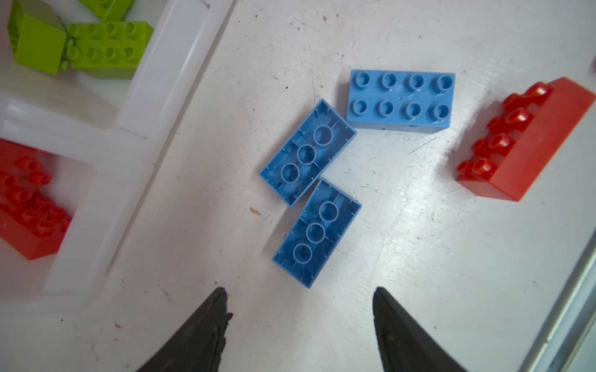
**Question:** If the gripper ignored the item closer to the image's bottom edge, which of the lime green lego @ x=106, y=47 or the red rectangular plastic brick @ x=543, y=114 would it pick?
A: the lime green lego
B: the red rectangular plastic brick
**Answer:** A: the lime green lego

**Question:** For an arm entering from the right edge of the camera's view, which of the lime green lego @ x=106, y=47 or the red rectangular plastic brick @ x=543, y=114 is first in line?
A: the red rectangular plastic brick
B: the lime green lego
**Answer:** A: the red rectangular plastic brick

**Question:** Suppose the wrist-camera picture is spun 180 degrees. Of the lime green lego @ x=106, y=47 or the red rectangular plastic brick @ x=543, y=114, which ends up closer to the image's top?
A: the lime green lego
B: the red rectangular plastic brick
**Answer:** B: the red rectangular plastic brick

**Question:** Turning the camera which way, left or right, would fail to move the lime green lego @ x=106, y=47 toward the centre of the frame?
A: left
B: right
**Answer:** B: right

**Question:** Starting at the middle of the photo, does the path to the small open-topped white plastic bin @ x=102, y=123 head towards or away from the right border?
A: away from
B: towards
**Answer:** A: away from

